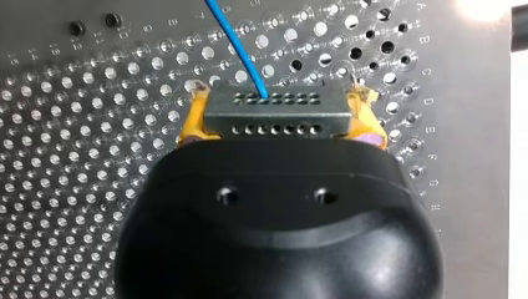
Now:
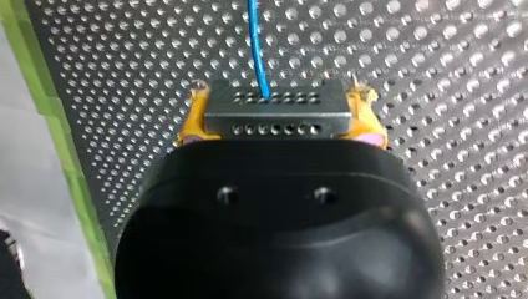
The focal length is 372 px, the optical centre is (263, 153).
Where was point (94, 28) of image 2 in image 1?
out of view
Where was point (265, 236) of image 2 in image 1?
on the gripper
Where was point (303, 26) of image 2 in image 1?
out of view
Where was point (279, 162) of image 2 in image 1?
on the gripper
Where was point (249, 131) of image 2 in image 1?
moved
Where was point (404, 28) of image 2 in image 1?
[43, 200]
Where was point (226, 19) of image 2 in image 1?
out of view
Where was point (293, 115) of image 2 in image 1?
moved
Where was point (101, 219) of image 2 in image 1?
out of view
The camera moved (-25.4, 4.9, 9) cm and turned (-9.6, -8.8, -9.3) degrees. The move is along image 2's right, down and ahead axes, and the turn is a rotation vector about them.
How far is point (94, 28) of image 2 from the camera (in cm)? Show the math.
Same point in image 1: out of view, so can't triangulate
Estimated depth: about 40.0 cm
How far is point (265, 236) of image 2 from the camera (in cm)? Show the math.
Same point in image 1: it moves with the camera, so can't triangulate
Estimated depth: about 7.0 cm
